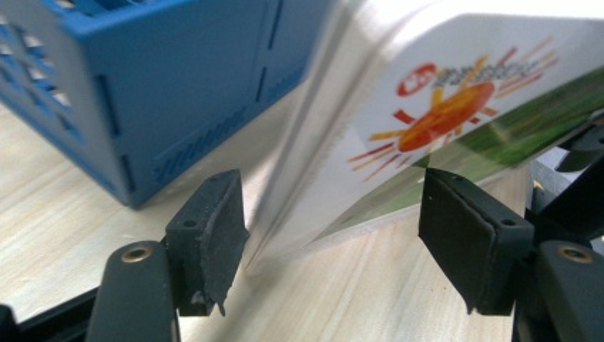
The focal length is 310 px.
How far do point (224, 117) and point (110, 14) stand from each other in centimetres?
8.1

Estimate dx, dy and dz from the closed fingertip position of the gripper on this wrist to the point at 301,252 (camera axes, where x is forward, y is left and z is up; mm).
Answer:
(37, 10, -33)

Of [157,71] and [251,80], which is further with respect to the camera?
[251,80]

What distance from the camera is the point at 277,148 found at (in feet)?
0.602

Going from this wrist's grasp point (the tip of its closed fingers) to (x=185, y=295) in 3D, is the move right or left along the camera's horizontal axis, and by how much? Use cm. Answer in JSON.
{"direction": "left", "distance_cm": 3.5}

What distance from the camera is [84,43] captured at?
0.232ft

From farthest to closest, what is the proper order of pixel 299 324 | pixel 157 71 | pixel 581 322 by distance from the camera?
1. pixel 299 324
2. pixel 157 71
3. pixel 581 322

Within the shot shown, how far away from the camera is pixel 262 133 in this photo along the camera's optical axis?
188 millimetres

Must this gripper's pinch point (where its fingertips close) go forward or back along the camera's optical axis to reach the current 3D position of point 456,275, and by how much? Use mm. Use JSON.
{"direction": "back", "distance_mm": 32}

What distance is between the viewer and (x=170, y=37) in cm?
9.2

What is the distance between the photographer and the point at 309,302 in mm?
138

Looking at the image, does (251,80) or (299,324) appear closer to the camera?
(299,324)

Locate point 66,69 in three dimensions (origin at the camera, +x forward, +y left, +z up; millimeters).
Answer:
(83, 63, 27)

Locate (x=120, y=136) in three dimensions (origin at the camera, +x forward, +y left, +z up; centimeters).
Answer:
(10.0, 5.9, 1.1)

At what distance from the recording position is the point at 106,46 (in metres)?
0.075

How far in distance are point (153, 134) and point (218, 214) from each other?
59 millimetres

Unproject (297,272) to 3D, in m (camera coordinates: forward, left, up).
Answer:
(0.144, 0.002, -0.048)

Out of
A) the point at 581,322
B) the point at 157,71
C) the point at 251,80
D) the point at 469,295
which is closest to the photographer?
the point at 581,322

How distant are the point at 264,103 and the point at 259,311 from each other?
116mm

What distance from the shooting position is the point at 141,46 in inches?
3.33

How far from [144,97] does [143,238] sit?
0.218 ft

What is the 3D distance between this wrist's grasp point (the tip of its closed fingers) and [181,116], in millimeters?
65

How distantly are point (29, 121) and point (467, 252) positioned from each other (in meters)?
0.187

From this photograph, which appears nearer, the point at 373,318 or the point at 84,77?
the point at 84,77

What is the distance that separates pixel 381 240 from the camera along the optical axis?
0.167m

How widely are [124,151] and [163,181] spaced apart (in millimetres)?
39

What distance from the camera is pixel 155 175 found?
135 millimetres
